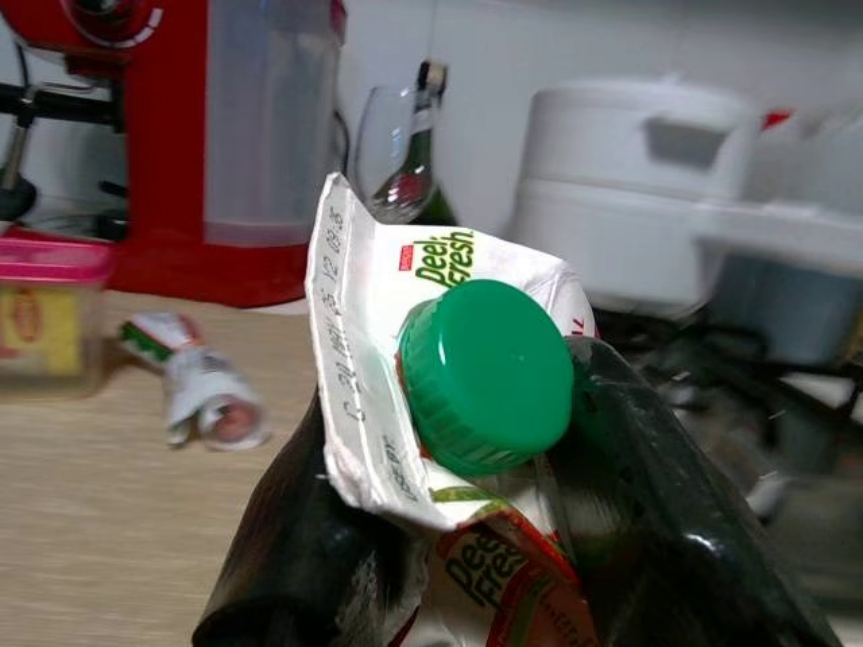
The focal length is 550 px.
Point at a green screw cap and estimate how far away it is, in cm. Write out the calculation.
Location: (484, 375)
Opposite edges: (444, 292), (527, 460)
Span in the image = sqrt((527 - 444)**2 + (460 - 292)**2) = 187 px
Physical span ~ 2.6 cm
Depth = focal length * physical span / span in the image = 550 * 2.6 / 187 = 7.6 cm
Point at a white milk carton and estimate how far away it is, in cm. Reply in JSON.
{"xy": [459, 289], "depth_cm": 7.9}
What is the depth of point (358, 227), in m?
0.10
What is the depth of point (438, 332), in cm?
7.3
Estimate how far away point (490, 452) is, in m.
0.07
